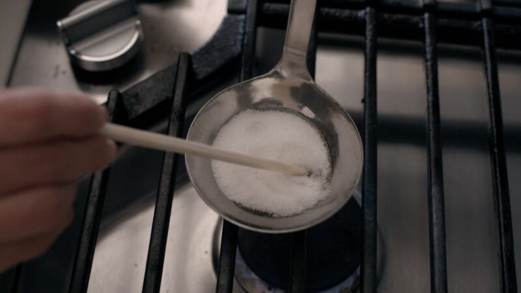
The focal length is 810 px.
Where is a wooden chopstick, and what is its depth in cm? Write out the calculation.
Location: (194, 150)
Edge pixels: (100, 130), (307, 173)
Apparent span = √((307 − 100)² + (173 − 130)²) = 211 px
Physical span ≈ 10.5 cm
Distance from the camera = focal length × physical span ÷ apparent span = 810 × 10.5 ÷ 211 = 40.3 cm
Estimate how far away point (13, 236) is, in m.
0.359
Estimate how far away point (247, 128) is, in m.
0.488
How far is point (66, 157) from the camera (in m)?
0.367
